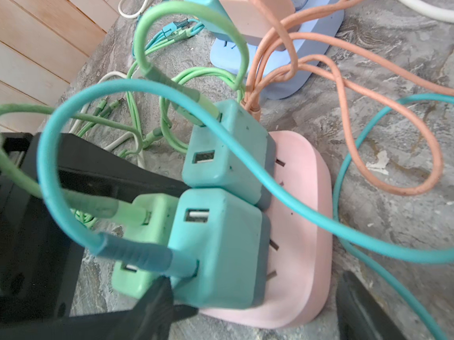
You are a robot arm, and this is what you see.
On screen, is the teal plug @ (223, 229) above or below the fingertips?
Above

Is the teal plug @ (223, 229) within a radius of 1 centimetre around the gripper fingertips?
No

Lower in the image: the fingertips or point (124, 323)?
Point (124, 323)

